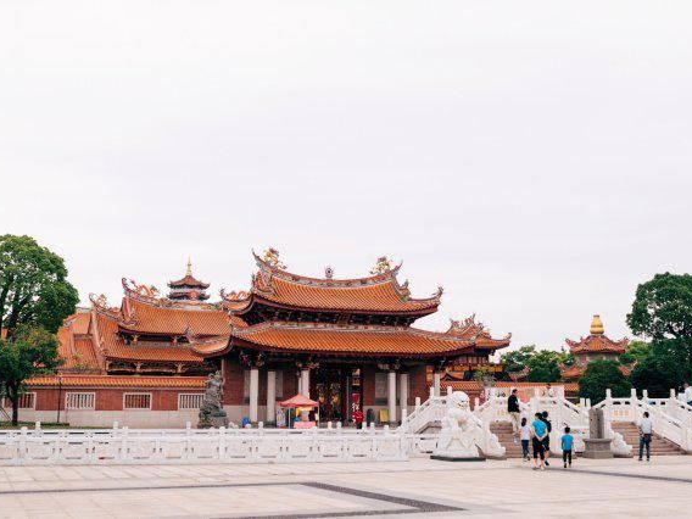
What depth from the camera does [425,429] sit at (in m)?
30.0

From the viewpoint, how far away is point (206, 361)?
138ft

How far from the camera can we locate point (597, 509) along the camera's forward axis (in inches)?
443

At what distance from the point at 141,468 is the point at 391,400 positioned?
21.1m

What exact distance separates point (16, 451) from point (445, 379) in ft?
127

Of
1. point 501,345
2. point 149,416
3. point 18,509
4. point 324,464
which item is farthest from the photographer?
point 501,345

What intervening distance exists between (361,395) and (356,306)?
182 inches

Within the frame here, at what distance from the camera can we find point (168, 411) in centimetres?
4079

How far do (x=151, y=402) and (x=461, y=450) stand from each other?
901 inches

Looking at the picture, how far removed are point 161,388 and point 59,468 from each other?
2186 cm

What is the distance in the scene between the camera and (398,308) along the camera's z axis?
133ft

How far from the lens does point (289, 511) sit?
11293 millimetres

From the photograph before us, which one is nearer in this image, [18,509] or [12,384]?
[18,509]

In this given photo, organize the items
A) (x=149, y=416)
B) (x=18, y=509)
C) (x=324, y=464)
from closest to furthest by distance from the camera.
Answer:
(x=18, y=509) → (x=324, y=464) → (x=149, y=416)

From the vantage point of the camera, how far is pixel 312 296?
40.2 metres

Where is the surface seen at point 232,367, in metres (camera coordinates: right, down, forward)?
(-5.73, 5.42, 38.30)

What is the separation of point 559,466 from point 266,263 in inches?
892

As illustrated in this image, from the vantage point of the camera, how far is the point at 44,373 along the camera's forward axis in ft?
122

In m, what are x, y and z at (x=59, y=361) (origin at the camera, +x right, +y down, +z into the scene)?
(-14.03, 4.98, 37.38)

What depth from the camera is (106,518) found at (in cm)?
1029

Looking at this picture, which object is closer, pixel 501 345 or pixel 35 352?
pixel 35 352

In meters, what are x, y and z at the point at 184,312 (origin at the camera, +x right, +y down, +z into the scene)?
(-10.96, 3.60, 51.78)

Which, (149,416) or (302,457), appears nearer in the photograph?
(302,457)
